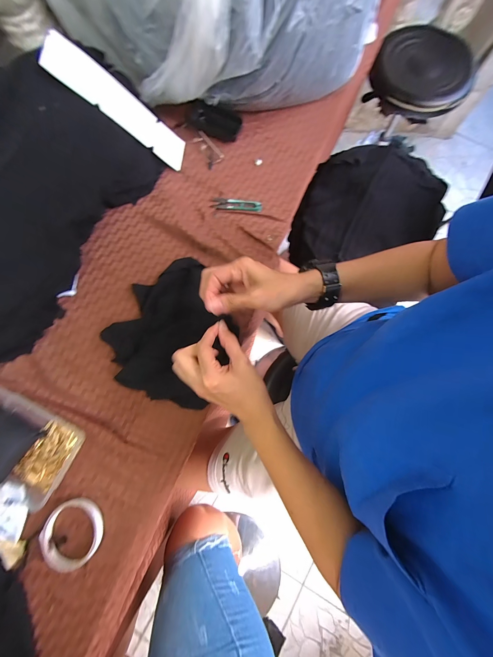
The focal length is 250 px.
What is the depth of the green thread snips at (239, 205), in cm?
50.8
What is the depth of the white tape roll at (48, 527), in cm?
37.1
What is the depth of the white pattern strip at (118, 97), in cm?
45.0
